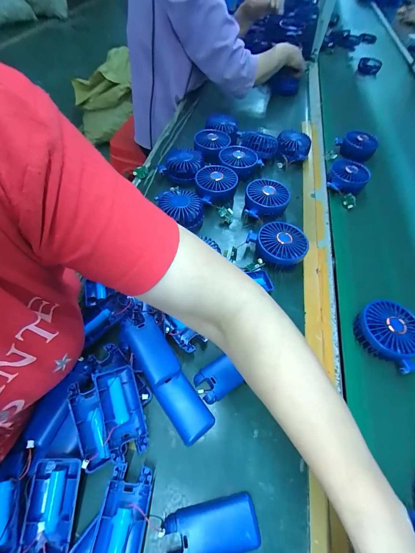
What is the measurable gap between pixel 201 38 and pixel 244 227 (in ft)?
1.539

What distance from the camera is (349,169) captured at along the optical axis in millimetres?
574

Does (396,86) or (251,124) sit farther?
(396,86)

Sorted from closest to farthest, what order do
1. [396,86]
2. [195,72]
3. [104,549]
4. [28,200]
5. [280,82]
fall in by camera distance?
[28,200] < [104,549] < [195,72] < [280,82] < [396,86]

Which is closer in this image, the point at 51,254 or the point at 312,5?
the point at 51,254

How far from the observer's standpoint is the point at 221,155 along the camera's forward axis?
581 mm

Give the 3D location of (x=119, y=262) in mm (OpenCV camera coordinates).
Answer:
(-62, -10, 183)

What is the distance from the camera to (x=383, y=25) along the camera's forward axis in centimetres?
101.3

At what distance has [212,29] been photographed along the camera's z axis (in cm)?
58.1

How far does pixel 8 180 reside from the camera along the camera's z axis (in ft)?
0.454

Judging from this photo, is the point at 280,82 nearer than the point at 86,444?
No

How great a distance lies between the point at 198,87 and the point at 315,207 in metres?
0.487

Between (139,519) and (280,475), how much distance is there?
0.158 meters

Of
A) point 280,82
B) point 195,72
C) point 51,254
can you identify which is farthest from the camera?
point 280,82

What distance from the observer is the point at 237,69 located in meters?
0.658

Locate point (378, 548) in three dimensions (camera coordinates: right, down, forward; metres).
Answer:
(0.121, 0.193, 0.185)

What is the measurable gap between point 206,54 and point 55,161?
0.696 m

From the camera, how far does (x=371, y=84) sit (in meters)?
0.973

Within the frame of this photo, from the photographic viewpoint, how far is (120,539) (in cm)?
24.6

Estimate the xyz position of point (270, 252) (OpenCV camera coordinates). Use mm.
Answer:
(106, -41, 440)

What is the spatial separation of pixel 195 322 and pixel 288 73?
88.7 centimetres

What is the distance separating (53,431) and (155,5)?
91.9 cm

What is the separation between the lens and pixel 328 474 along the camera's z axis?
0.651 ft
